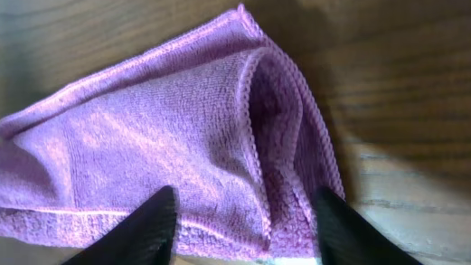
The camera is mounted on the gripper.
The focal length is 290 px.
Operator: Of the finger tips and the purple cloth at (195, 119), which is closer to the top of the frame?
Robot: The purple cloth at (195, 119) is closer to the top edge than the finger tips.
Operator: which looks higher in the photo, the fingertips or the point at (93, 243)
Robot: The fingertips are higher in the photo.
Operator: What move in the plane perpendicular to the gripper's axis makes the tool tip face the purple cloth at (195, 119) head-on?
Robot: It needs 19 mm left and 14 mm up.
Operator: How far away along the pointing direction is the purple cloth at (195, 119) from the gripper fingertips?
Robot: The purple cloth at (195, 119): 35 mm.
